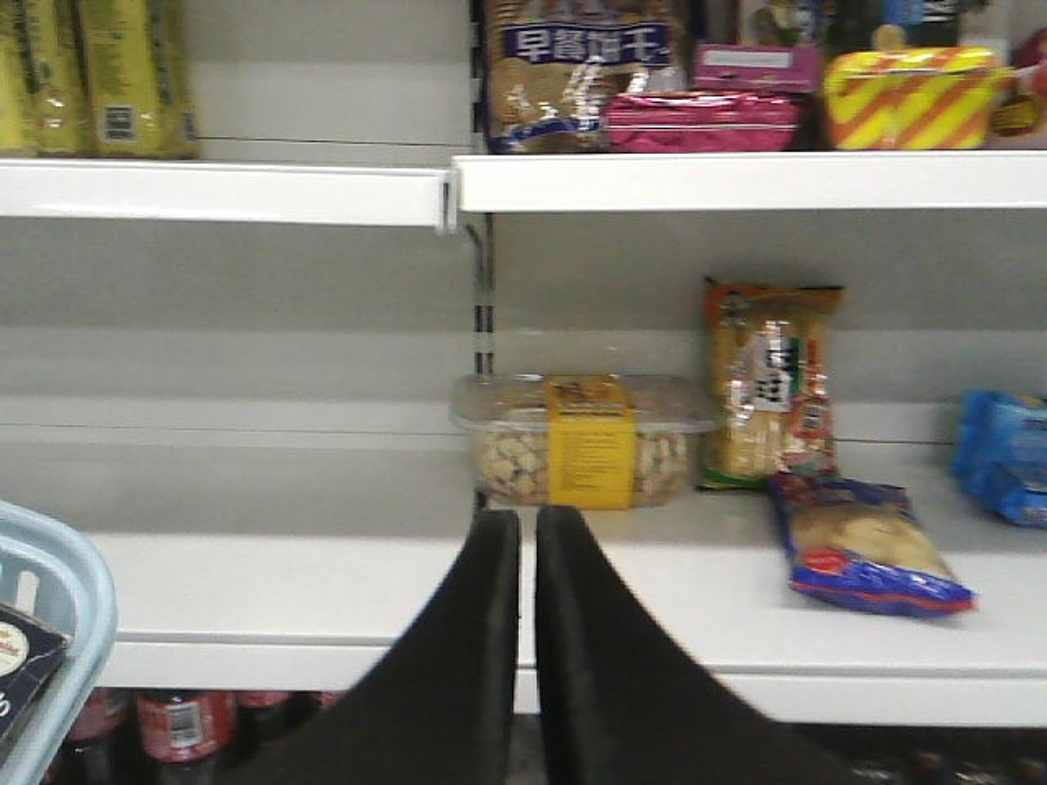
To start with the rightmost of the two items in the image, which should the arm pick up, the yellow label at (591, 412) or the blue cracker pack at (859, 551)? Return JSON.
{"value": "the blue cracker pack"}

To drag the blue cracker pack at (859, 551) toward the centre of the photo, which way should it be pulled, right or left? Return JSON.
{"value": "left"}

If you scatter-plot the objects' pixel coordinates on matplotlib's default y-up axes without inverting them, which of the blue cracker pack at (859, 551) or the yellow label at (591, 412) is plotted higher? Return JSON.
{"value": "the blue cracker pack"}

